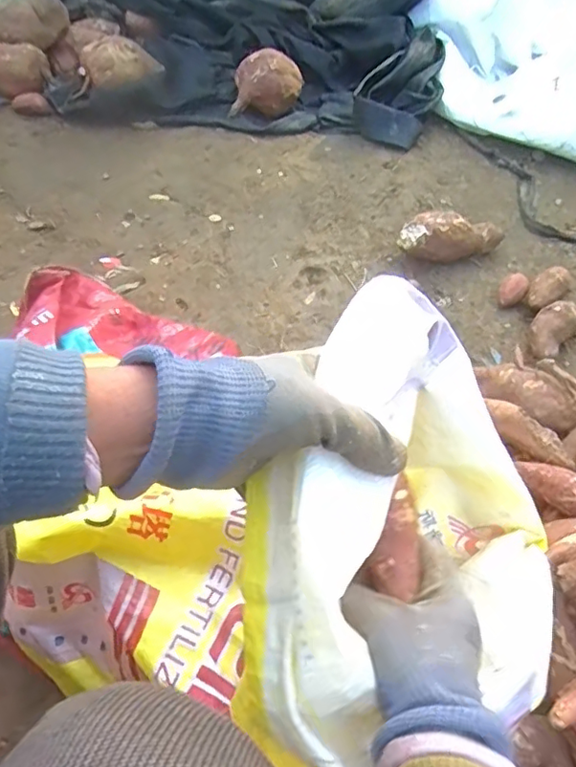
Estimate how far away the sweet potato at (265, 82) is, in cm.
142.5
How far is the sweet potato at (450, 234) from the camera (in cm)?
109.5
